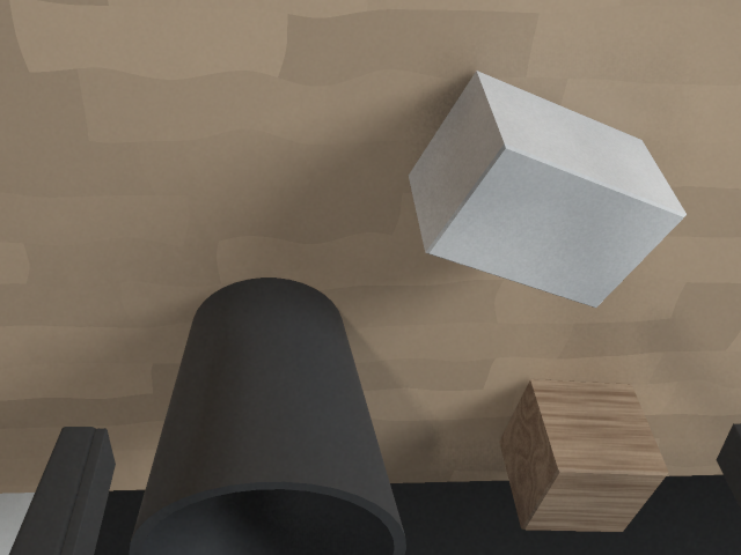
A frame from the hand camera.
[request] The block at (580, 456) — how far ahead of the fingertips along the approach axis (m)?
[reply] 0.08 metres
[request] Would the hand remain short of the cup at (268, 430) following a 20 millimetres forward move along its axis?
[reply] yes
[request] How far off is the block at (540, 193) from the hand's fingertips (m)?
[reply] 0.07 metres
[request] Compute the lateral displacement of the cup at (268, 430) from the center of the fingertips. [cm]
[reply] 3 centimetres to the left
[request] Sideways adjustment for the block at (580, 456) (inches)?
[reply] 3 inches to the right
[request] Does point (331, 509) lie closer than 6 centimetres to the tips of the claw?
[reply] no
